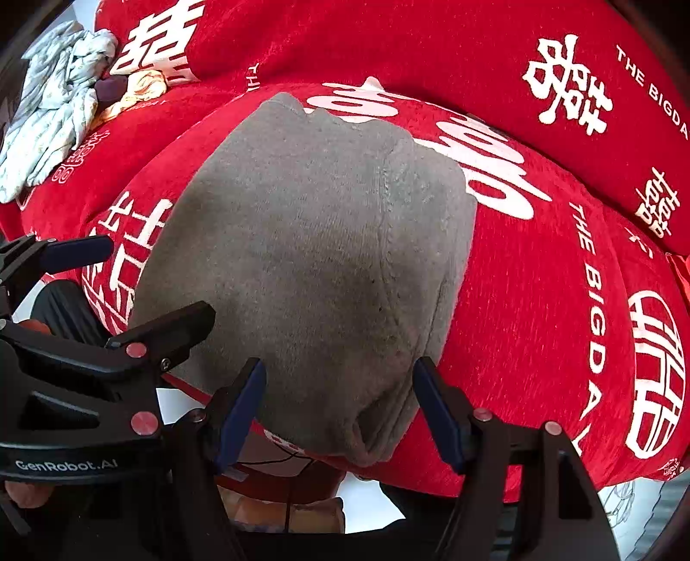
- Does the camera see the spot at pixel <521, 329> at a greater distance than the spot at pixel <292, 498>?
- Nope.
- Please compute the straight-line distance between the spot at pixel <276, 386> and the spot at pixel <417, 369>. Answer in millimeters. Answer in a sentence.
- The spot at pixel <276, 386> and the spot at pixel <417, 369> are 69 mm apart.
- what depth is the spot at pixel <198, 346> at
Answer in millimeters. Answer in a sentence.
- In camera coordinates, the spot at pixel <198, 346> has a depth of 136 mm.
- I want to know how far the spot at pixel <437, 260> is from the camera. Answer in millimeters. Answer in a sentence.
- The distance from the camera to the spot at pixel <437, 260> comes out to 138 mm.
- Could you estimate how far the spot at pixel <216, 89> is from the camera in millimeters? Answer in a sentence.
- From the viewpoint of this photo, the spot at pixel <216, 89> is 422 mm away.
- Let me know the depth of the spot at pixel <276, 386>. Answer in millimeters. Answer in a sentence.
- From the look of it, the spot at pixel <276, 386> is 126 mm from the camera.
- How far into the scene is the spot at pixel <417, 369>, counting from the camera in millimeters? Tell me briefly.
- The depth of the spot at pixel <417, 369> is 108 mm.
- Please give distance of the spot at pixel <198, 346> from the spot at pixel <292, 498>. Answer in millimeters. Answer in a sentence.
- The direct distance between the spot at pixel <198, 346> and the spot at pixel <292, 498> works out to 321 mm.
